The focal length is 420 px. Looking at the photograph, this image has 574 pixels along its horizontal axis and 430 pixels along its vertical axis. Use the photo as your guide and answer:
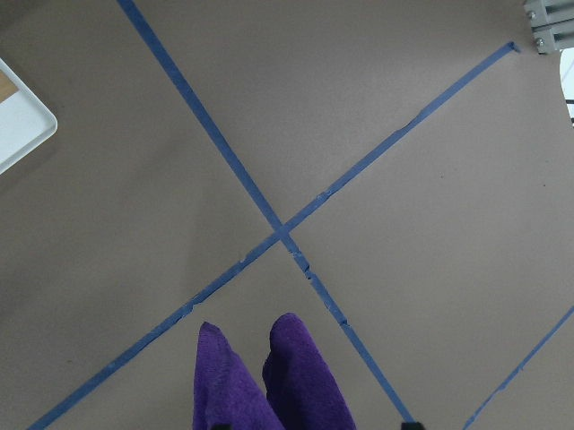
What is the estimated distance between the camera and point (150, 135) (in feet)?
1.086

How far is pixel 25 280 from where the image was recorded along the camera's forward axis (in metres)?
0.312

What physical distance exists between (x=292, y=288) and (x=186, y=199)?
13.8cm

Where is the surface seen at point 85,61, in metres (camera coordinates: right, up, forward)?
(-0.147, 0.114, 0.304)

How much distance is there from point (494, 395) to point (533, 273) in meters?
0.177

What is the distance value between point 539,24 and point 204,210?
426mm

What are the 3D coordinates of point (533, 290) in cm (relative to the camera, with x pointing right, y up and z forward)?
(33.6, -10.0, 56.9)

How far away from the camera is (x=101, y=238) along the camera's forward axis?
329mm

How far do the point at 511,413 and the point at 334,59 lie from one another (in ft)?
1.823

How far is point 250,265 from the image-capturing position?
0.387 m

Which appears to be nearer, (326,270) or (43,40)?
(43,40)

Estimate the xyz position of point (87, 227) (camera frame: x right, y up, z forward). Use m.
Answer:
(-0.155, -0.008, 0.324)

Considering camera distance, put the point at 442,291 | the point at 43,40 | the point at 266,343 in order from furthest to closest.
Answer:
the point at 442,291, the point at 266,343, the point at 43,40

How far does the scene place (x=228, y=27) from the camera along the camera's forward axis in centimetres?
34.1

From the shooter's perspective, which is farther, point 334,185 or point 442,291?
point 442,291

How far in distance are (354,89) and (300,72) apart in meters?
0.060

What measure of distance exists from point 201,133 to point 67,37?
0.377ft

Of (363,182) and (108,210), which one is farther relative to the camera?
(363,182)

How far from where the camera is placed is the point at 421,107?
1.429 feet

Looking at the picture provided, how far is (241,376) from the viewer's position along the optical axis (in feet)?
0.716

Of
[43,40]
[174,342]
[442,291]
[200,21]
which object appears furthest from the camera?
[442,291]

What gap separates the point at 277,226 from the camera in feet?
1.285

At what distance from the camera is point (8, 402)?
0.322 meters
